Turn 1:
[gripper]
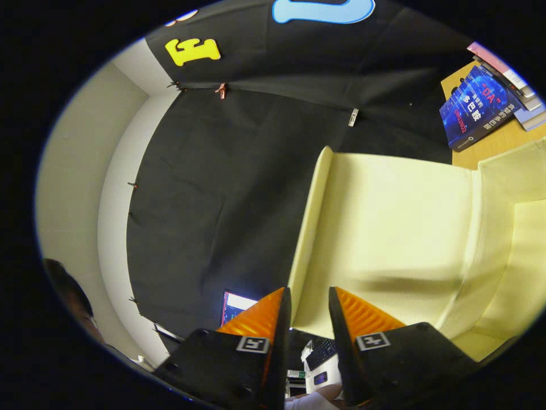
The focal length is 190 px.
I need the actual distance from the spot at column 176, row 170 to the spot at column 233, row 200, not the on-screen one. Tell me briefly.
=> About 46.4 centimetres.
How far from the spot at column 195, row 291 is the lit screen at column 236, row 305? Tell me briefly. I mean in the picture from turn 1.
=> Close to 37.9 centimetres.
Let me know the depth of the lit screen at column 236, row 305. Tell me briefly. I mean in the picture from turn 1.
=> It's about 72.1 centimetres away.
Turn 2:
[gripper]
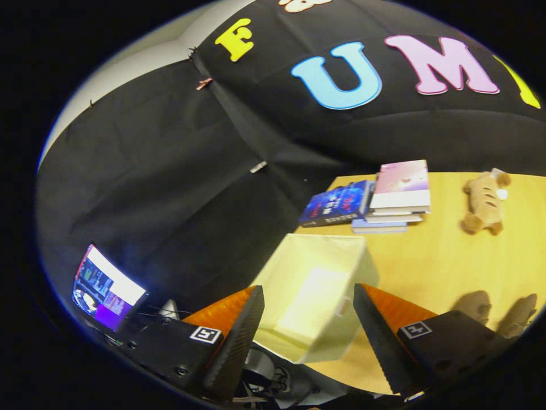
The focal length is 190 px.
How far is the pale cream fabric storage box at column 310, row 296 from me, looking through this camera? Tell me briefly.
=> 42.1 centimetres.
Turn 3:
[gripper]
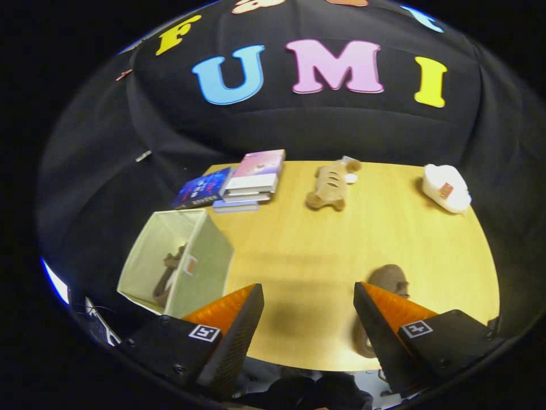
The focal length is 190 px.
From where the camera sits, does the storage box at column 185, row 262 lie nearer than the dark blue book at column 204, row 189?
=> yes
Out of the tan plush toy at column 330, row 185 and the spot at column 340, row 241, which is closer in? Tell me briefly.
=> The spot at column 340, row 241 sits closer.
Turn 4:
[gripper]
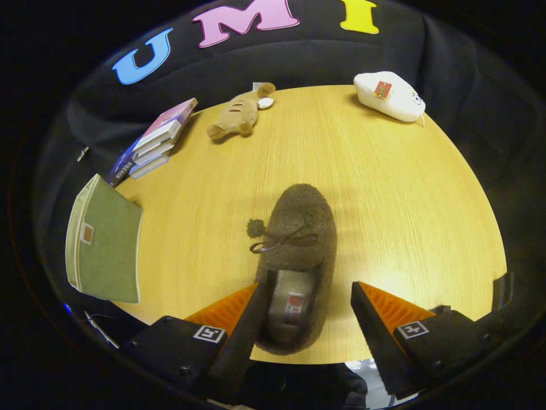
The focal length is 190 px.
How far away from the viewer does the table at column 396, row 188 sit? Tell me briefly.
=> Approximately 24.9 centimetres.
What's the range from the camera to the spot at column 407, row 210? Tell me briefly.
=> It's 22.5 centimetres away.
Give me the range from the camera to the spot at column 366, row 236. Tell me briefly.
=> Roughly 22.6 centimetres from the viewpoint.
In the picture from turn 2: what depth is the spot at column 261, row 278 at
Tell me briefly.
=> Its depth is about 37.0 centimetres.
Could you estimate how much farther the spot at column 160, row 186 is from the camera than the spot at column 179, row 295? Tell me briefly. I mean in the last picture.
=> About 16.5 centimetres further away.
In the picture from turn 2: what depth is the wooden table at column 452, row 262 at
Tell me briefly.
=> I'd estimate 24.6 centimetres.
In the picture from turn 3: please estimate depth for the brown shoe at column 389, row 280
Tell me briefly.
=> Roughly 27.7 centimetres.
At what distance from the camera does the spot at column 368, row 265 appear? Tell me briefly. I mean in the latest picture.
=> Approximately 20.6 centimetres.
